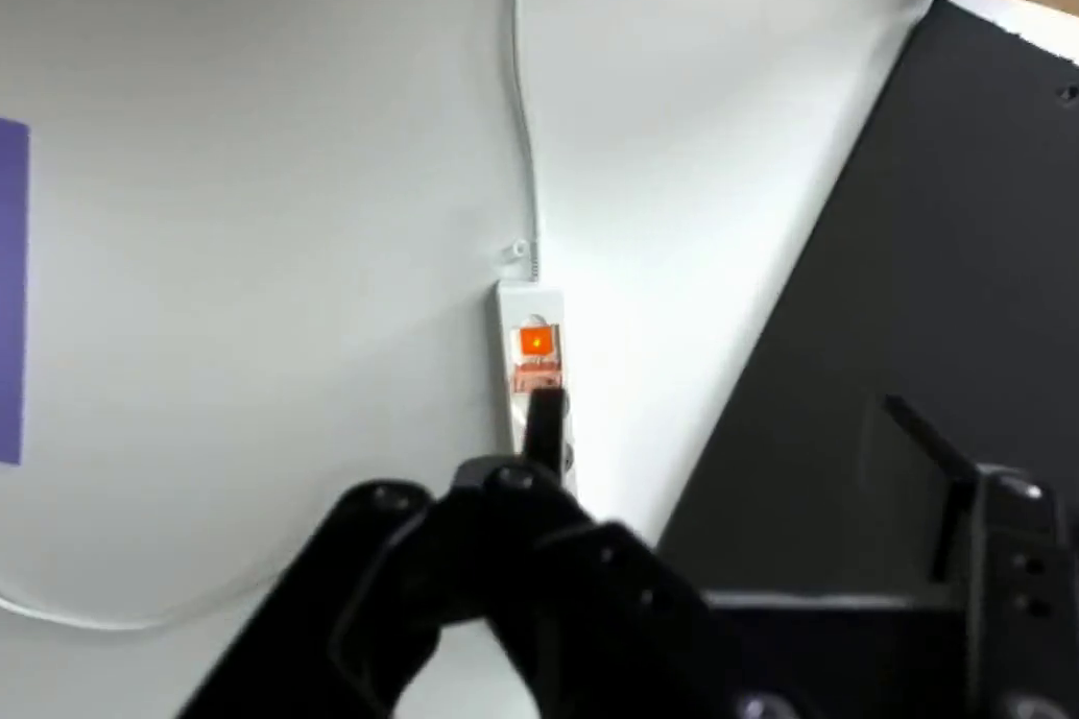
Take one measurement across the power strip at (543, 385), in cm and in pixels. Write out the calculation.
True size ≈ 4.7 cm
Opposite edges: (504, 389), (569, 384)
Size in the image = √((569 − 504)² + (389 − 384)²) = 65 px
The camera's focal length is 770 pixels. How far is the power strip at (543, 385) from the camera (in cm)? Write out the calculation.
Distance = focal length × true size ÷ size in the image = 770 × 4.7 ÷ 65 = 55.7 cm
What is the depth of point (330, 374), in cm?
56.9
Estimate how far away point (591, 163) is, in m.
0.524
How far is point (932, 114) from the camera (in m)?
0.516
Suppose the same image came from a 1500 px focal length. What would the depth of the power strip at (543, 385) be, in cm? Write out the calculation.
Distance = focal length × true size ÷ size in the image = 1500 × 4.7 ÷ 65 = 108.5 cm
